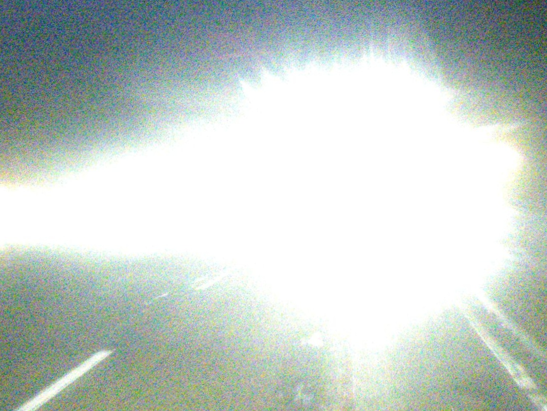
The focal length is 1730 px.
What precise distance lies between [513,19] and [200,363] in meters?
49.0

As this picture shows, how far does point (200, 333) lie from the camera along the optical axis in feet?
55.6

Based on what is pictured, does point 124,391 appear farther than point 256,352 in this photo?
No

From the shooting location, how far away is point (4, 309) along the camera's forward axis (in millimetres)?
18808

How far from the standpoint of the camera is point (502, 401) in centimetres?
1190

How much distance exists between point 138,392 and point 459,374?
9.53 ft

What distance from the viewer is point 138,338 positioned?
52.2 feet

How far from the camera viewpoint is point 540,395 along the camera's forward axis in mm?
12144

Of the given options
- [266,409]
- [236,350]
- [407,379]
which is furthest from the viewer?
[236,350]

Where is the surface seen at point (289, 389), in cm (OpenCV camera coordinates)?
(12, 132, 1247)

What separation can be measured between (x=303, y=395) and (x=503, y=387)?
5.64 ft

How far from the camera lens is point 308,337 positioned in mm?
16469

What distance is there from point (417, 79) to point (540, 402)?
166 ft

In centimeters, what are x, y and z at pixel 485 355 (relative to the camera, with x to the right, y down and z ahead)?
(177, 124, 1438)

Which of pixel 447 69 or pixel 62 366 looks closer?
pixel 62 366

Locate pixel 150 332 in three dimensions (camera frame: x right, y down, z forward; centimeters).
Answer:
(-118, 122, 1672)

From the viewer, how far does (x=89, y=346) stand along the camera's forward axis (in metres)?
15.4

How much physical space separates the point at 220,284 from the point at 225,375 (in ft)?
35.2

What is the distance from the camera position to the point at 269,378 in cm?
1301

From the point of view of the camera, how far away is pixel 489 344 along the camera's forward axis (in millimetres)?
16014

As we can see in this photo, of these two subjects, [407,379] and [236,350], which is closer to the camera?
[407,379]

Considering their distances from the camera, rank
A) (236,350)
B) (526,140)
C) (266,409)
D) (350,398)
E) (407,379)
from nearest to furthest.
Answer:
(266,409) → (350,398) → (407,379) → (236,350) → (526,140)

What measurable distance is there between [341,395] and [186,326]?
17.8 ft
